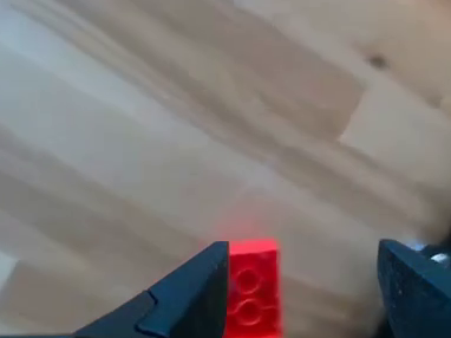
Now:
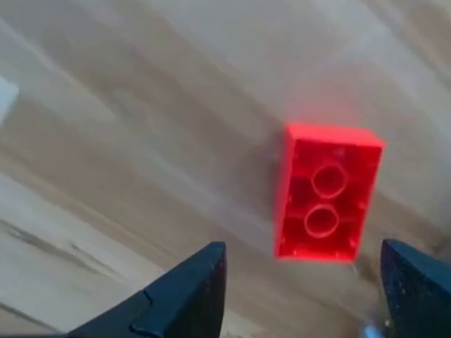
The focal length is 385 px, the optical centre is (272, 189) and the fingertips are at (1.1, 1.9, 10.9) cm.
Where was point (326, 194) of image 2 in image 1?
[247, 291]
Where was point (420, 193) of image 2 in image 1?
[328, 275]
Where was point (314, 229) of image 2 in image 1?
[246, 320]
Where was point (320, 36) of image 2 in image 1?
[223, 181]
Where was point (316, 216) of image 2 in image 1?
[245, 309]
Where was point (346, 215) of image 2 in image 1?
[267, 304]
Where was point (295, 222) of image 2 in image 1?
[230, 317]
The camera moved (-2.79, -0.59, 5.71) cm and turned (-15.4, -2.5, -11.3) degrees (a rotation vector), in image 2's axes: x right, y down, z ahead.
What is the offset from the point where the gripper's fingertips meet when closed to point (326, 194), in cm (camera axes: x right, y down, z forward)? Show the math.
Match in image 1: (247, 291)
Lens distortion: small
Corrected for the turn = (247, 291) rotated by (15.4, 2.5, 11.3) degrees = (256, 181)
Disparity in x = 256 - 326 = -70 px
Pixels from centre = 256 - 272 = -16 px
Depth = (focal length * move right - pixels from centre * move ahead) / disparity = (385 * (-2.79) - (-16) * 5.71) / (-70) = (-1074.15 - (-91.36)) / (-70) = -982.79 / (-70) = 14.0 cm
Right of the camera = (x - centre x) * depth / focal length = (326 - 272) * 14.0 / 385 = 2.0 cm
Down from the camera = (y - centre y) * depth / focal length = (194 - 189) * 14.0 / 385 = 0.2 cm
From the fingertips = (right, down, depth) - fingertips = (2.0, 0.2, 14.0) - (1.1, 1.9, 10.9) = (0.9, -1.7, 3.1) cm
Would the fingertips close on that exact spot? no
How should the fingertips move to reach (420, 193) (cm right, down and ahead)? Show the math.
Match in image 1: (328, 275)
Lens distortion: small
Corrected for the turn = (328, 275) rotated by (15.4, 2.5, 11.3) degrees = (336, 182)
Disparity in x = 336 - 420 = -84 px
Pixels from centre = 336 - 272 = 64 px
Depth = (focal length * move right - pixels from centre * move ahead) / disparity = (385 * (-2.79) - 64 * 5.71) / (-84) = (-1074.15 - 365.44) / (-84) = -1439.59 / (-84) = 17.1 cm
Right of the camera = (x - centre x) * depth / focal length = (420 - 272) * 17.1 / 385 = 6.6 cm
Down from the camera = (y - centre y) * depth / focal length = (193 - 189) * 17.1 / 385 = 0.2 cm
From the fingertips = (right, down, depth) - fingertips = (6.6, 0.2, 17.1) - (1.1, 1.9, 10.9) = (5.5, -1.7, 6.2) cm
Would the fingertips close on that exact spot? no
